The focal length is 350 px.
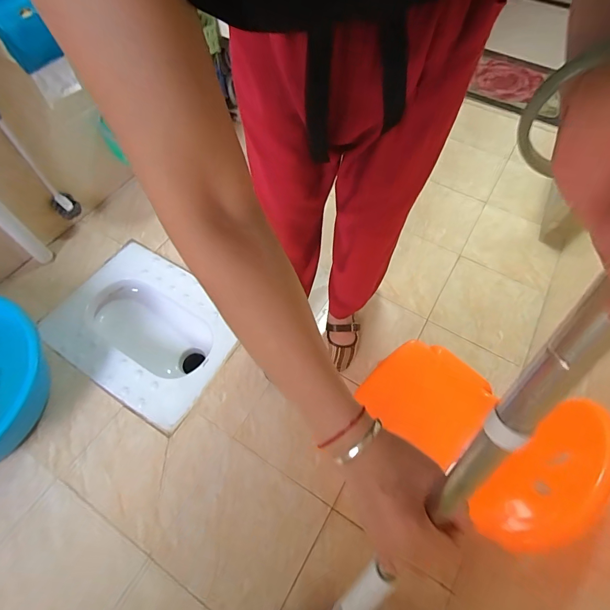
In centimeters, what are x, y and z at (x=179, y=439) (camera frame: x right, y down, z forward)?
(-32.4, 34.6, 89.9)

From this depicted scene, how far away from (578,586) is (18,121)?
1494 mm

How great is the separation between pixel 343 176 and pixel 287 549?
2.597ft

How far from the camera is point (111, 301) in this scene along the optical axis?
111.8cm

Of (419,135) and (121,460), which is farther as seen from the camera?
(121,460)

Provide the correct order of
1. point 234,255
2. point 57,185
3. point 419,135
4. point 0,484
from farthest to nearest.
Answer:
point 57,185 > point 0,484 > point 419,135 > point 234,255

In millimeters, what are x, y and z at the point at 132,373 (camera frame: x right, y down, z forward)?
(-481, 191, 974)

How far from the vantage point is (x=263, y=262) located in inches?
10.62

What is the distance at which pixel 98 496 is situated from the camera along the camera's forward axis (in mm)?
820

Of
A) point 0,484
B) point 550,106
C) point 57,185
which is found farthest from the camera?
point 550,106

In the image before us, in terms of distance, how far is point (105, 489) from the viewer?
828 mm

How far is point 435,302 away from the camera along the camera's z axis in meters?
1.107

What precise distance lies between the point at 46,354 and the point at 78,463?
30.9cm

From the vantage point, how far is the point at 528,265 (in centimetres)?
119.2

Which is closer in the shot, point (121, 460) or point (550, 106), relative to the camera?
point (121, 460)

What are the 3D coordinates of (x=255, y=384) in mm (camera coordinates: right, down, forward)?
(-138, 221, 965)

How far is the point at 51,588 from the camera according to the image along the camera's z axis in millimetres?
740

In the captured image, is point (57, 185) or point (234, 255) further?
point (57, 185)

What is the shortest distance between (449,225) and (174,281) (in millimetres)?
973

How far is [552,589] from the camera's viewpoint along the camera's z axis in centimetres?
52.0

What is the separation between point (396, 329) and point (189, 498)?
71.5 cm

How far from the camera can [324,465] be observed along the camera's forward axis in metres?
0.859

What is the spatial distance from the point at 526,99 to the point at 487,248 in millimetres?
973
